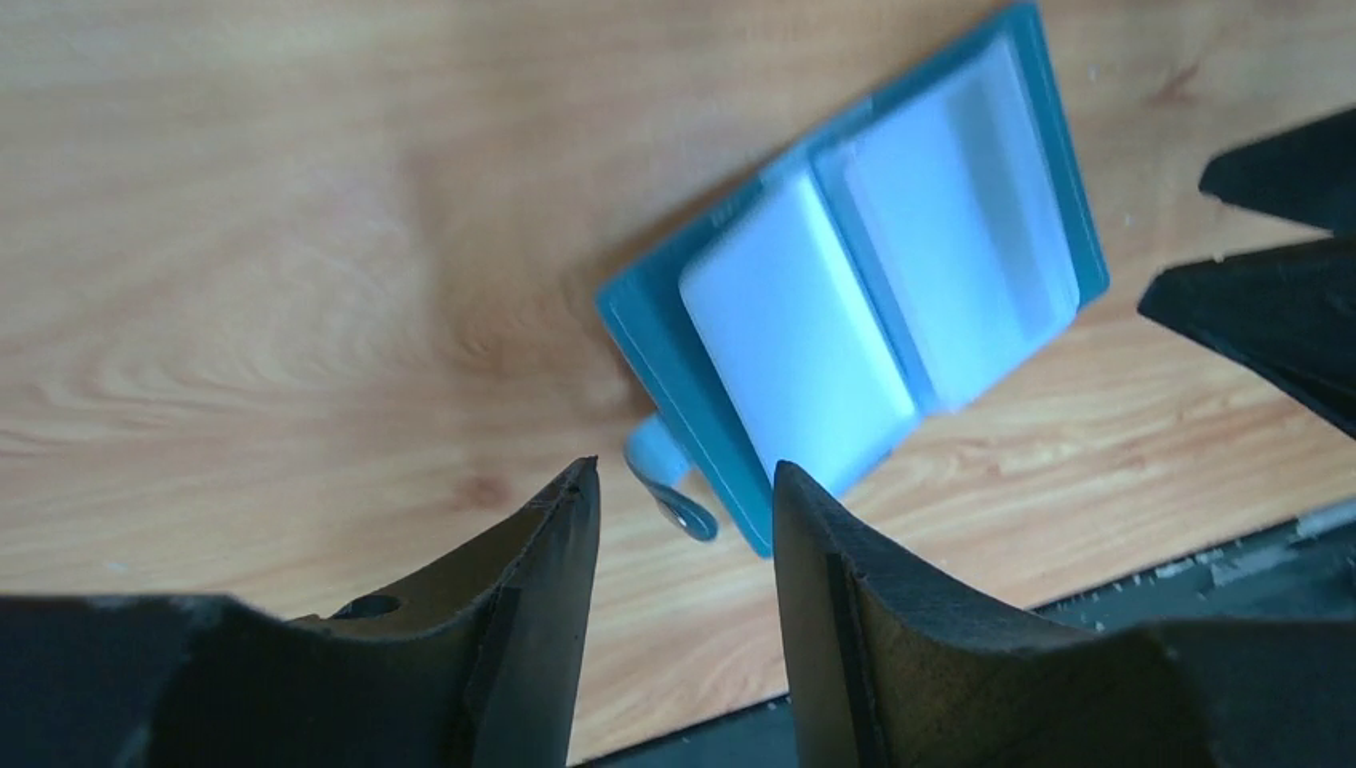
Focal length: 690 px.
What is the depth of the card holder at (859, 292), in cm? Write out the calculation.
Actual span ≈ 17.3 cm
Edges: (628, 462), (1068, 138)
Apparent span = √((1068 − 628)² + (462 − 138)²) = 546 px
Depth = focal length × actual span / apparent span = 690 × 17.3 / 546 = 21.9 cm
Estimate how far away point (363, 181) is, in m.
0.169
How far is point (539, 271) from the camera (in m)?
0.188
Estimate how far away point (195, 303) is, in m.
0.167
